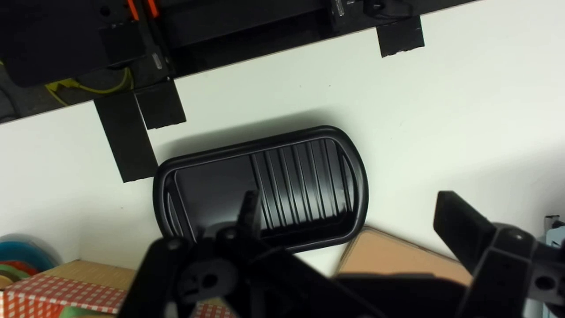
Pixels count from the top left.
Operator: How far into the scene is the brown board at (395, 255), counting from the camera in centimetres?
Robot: 42.6 centimeters
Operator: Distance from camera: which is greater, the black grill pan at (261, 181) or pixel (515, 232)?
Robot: the black grill pan at (261, 181)
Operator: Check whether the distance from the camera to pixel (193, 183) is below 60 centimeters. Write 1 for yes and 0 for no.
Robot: 1
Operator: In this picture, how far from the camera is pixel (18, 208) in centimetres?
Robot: 41.6 centimeters
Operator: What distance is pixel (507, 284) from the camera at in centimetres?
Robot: 8.4 centimeters
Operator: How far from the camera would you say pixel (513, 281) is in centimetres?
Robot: 8.5 centimeters
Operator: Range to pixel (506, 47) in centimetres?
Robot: 37.2 centimeters
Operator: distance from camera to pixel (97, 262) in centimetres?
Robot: 43.8 centimeters
